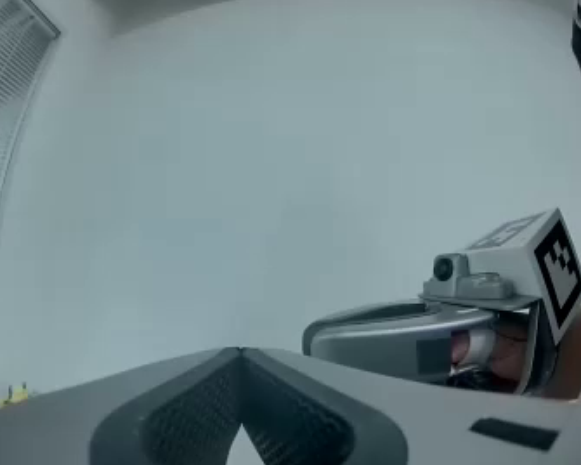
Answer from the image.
Operator: Give an estimate of the distance between pixel [300, 200] and pixel [77, 179]. Answer in inches. Format: JSON
Robot: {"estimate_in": 40.4}
Operator: What's the depth of pixel [77, 179] in this frame in inches? Format: JSON
Robot: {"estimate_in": 37.4}
Operator: Is pixel [417, 370] set back farther from the camera than pixel [224, 6]? Format: JSON
Robot: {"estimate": false}
Operator: How far off is pixel [333, 37] from whoever took this picture in inches? Format: JSON
Robot: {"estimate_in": 37.9}
Operator: Pixel [224, 6] and pixel [417, 370]: distance in inches? Format: JSON
Robot: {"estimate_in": 63.8}
